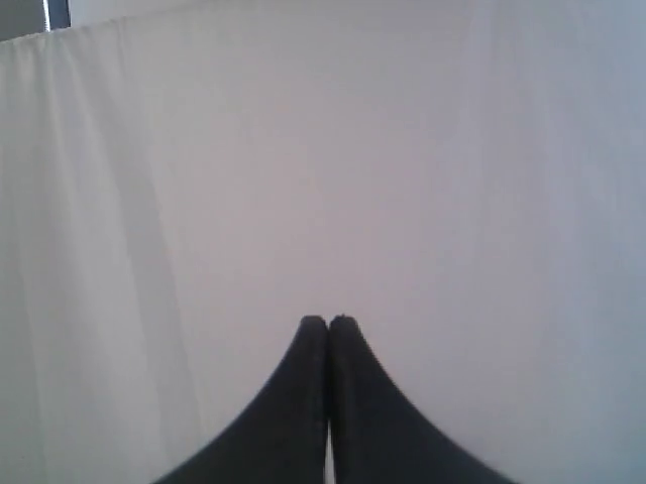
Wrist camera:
Please report the distance between the lens and pixel (508, 149). Measure in metres. Format: JSON
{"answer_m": 0.428}
Please report the distance between the lens and pixel (220, 450). Measure in metres. Format: JSON
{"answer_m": 0.066}
Please report the distance between the lens and pixel (452, 283). Measure in metres. Format: JSON
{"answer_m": 0.417}
Please report the distance between the lens and pixel (439, 269). Measure in metres. Format: JSON
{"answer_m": 0.419}
